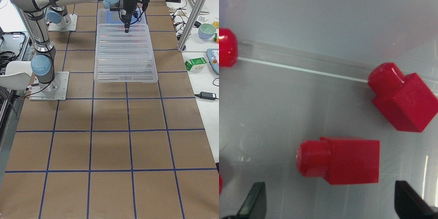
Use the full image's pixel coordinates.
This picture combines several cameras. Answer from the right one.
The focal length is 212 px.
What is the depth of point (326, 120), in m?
0.182
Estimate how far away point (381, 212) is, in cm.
19.1
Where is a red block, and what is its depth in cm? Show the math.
Location: (341, 160)
Edge pixels: (296, 159), (379, 163)
Size in the image = sqrt((379 - 296)^2 + (163 - 159)^2) = 83 px
Actual size ≈ 6.0 cm
Depth = focal length * actual size / size in the image = 212 * 6.0 / 83 = 15.3 cm
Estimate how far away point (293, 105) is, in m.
0.176
